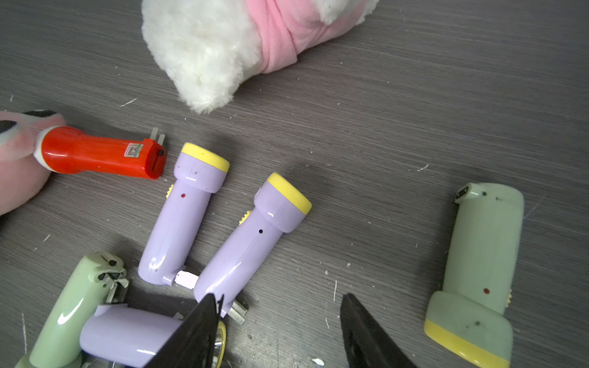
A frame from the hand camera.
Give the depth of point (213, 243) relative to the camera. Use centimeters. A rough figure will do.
Approximately 21 centimeters.
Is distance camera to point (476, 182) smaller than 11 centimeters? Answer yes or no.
no
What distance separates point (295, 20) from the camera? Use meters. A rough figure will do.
It's about 0.16 meters away.
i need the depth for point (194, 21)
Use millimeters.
148 millimeters or so.
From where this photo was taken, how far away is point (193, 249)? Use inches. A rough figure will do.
The camera is 8 inches from point (193, 249).
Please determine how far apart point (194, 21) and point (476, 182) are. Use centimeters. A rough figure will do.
Around 26 centimeters, point to point.
